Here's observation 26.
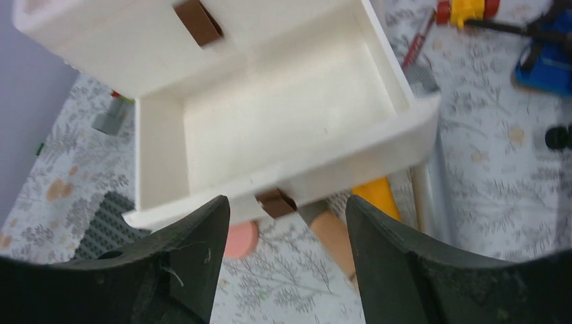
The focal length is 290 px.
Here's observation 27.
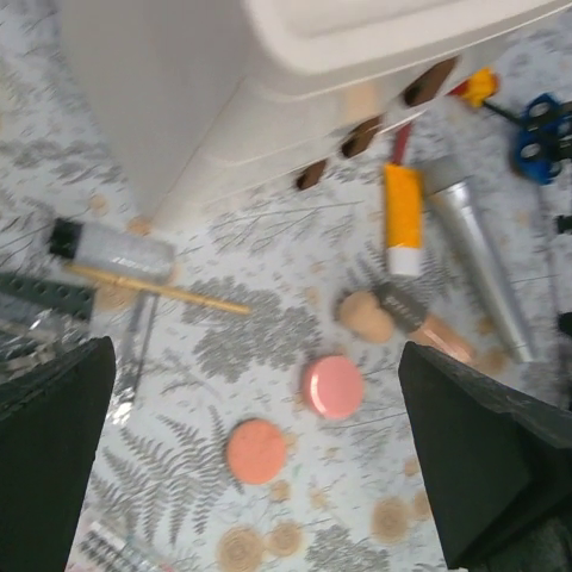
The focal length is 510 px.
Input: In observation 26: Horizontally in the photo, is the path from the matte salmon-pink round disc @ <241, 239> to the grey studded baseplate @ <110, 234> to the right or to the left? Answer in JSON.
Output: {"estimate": "left"}
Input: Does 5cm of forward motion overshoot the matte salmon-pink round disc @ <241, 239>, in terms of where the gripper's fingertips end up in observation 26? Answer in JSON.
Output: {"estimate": false}
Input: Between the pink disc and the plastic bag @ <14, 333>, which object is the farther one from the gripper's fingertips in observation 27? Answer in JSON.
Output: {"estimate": "pink disc"}
